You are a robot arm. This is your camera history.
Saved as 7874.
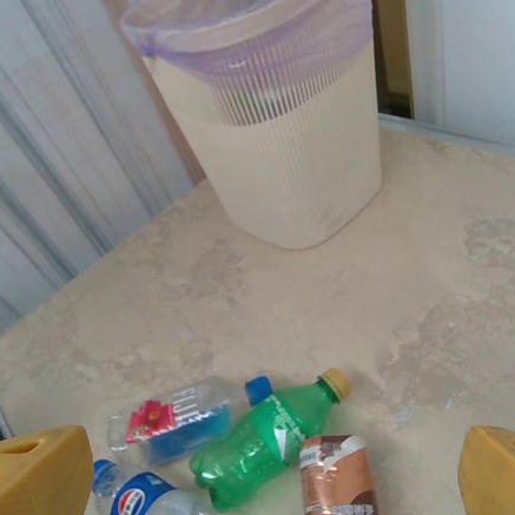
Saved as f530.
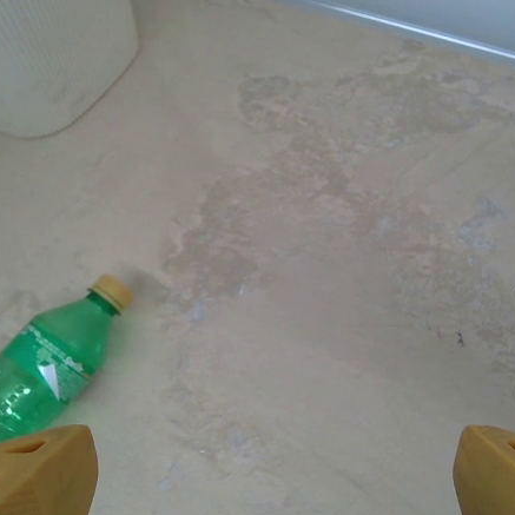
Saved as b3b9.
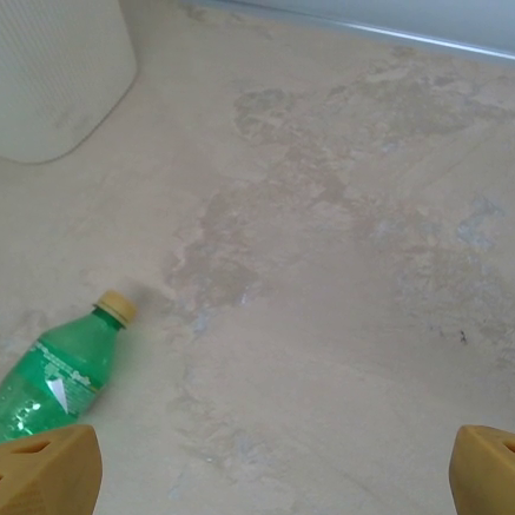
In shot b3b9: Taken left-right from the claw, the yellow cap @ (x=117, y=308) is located 0.12 m left.
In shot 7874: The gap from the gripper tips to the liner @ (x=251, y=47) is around 0.41 m.
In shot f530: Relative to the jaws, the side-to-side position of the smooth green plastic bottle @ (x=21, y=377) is 0.17 m left.
